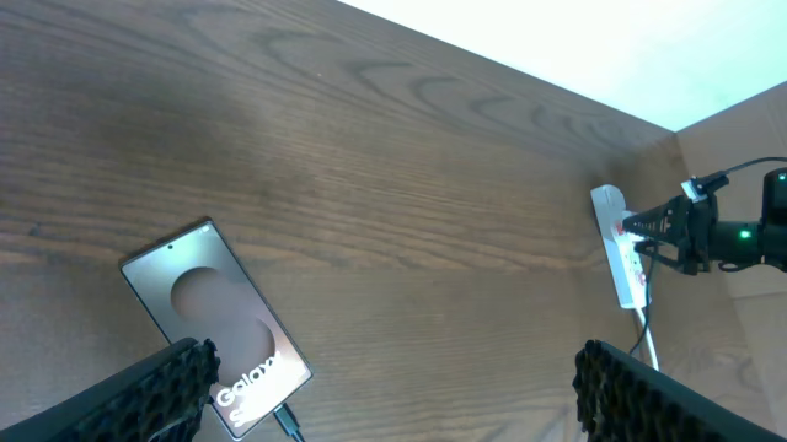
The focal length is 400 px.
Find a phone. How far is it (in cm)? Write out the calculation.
Position in the image: (189, 281)
Opposite edges: (162, 240), (275, 407)
Apparent size = √((275 - 162)² + (407 - 240)²) = 202 px
True size ≈ 16.3 cm
Depth = focal length · true size / apparent size = 400 · 16.3 / 202 = 32.3 cm
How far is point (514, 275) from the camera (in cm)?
53.5
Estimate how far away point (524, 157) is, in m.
0.626
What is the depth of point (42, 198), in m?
0.293
